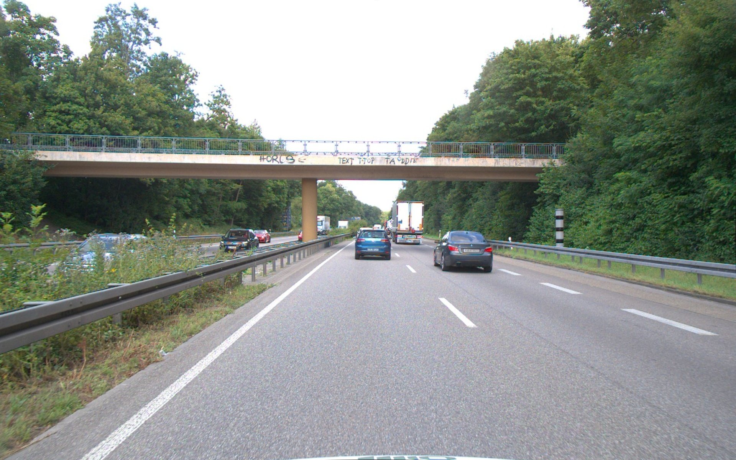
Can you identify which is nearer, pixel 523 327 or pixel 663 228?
pixel 523 327

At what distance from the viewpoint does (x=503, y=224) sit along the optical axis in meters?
52.0

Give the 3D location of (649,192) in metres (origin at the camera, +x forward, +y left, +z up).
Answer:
(25.50, -11.34, 1.32)

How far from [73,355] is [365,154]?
35.5 m

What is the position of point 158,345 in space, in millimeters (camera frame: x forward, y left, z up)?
(7573, 2634, -1391)

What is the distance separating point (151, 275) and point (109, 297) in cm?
269

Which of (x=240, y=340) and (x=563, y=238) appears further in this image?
(x=563, y=238)

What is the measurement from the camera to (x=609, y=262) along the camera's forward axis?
24.0m

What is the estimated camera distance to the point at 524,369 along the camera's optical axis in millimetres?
6860

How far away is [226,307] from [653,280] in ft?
42.5

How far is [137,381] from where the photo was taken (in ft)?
19.6

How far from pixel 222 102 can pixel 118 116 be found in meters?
24.7

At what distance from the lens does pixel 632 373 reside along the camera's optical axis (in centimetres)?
674

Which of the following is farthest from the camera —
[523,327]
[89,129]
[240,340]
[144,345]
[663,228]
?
[89,129]

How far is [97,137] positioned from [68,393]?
3726 cm

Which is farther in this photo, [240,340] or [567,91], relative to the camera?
[567,91]

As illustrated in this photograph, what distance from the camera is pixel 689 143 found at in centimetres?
2147

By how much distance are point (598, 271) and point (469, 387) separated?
59.2 feet

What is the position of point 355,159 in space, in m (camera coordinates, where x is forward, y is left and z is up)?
(41.21, 1.24, 4.22)

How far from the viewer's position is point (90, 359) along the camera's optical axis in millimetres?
6676

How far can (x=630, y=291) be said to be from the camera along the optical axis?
16368 mm

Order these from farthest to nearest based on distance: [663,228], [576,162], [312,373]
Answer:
[576,162] → [663,228] → [312,373]

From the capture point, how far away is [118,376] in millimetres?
6142
